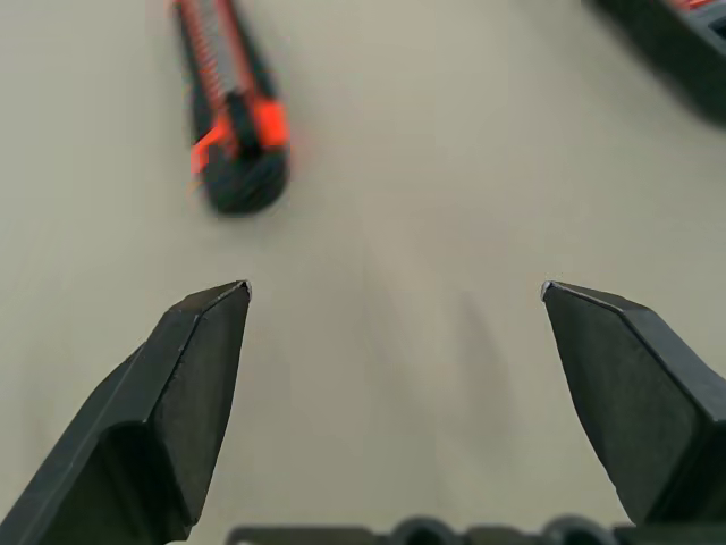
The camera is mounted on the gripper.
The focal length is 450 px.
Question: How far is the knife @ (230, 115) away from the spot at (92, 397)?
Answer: Around 134 millimetres

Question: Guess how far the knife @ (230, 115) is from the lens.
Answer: Around 169 millimetres

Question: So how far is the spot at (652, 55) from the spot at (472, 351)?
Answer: Around 170 millimetres

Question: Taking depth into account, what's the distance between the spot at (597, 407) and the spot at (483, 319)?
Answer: Around 80 millimetres

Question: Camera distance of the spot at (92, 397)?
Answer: Around 61 millimetres

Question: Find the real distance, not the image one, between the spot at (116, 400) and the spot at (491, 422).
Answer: Around 117 millimetres

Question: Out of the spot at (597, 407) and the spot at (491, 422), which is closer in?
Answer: The spot at (597, 407)

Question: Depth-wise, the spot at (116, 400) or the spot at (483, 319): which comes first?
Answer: The spot at (116, 400)

